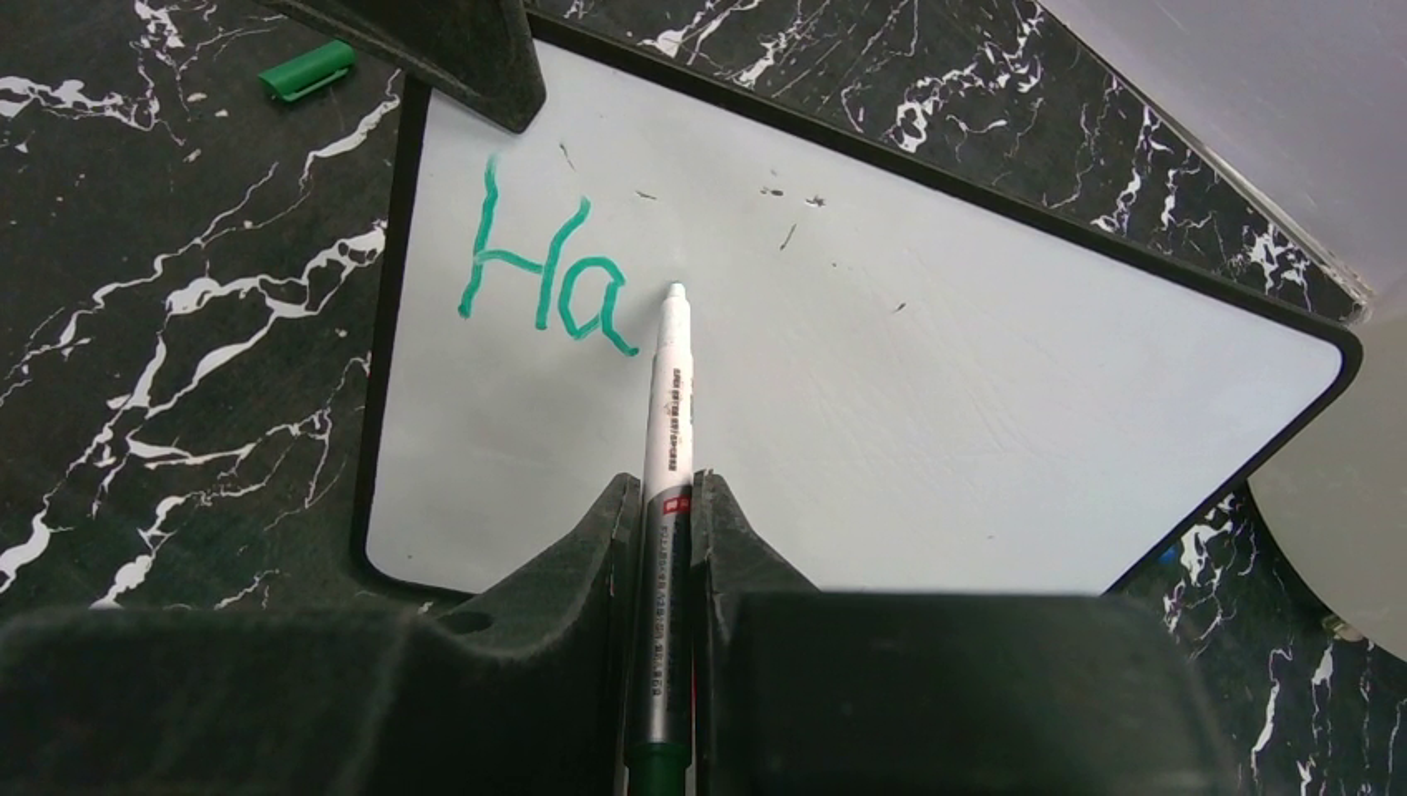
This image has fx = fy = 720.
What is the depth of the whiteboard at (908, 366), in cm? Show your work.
Actual size: about 29.5 cm
Endpoints: (387, 302), (1306, 415)
Size in pixels = sqrt((1306 - 387)^2 + (415 - 302)^2) = 926 px
Distance from the camera = focal length * actual size / size in pixels = 720 * 29.5 / 926 = 22.9 cm
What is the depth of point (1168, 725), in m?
0.03
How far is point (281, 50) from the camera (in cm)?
32.7
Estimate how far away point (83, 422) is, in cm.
27.0
